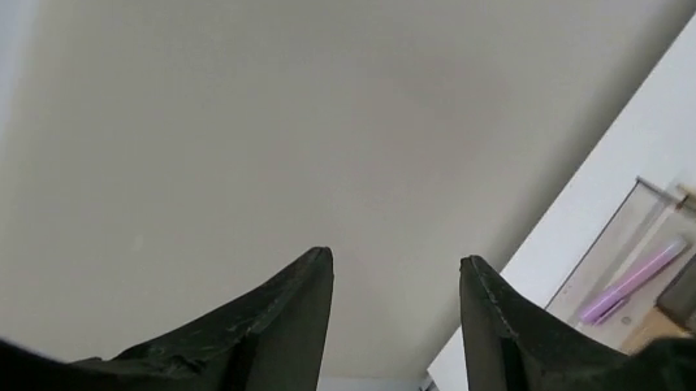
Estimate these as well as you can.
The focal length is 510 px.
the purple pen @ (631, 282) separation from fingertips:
37 cm
